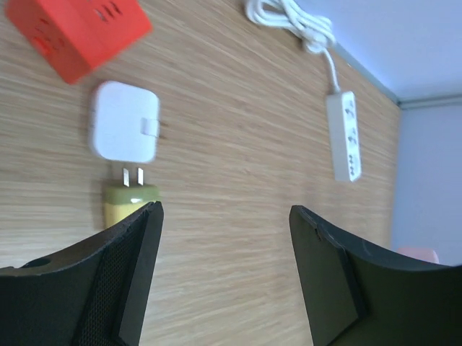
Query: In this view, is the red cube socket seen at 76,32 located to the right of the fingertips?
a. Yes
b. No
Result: b
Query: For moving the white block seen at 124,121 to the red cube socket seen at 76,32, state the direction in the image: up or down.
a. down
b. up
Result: b
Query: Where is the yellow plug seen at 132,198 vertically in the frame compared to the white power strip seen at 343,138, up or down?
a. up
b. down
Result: b
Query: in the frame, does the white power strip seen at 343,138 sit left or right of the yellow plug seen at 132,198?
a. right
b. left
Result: a
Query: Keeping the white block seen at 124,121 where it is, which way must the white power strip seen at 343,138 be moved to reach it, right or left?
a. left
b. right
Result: a
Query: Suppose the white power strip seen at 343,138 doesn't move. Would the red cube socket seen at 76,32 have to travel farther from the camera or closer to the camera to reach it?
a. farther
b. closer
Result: a
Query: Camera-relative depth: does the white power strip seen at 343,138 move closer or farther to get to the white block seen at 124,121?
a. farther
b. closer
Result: b
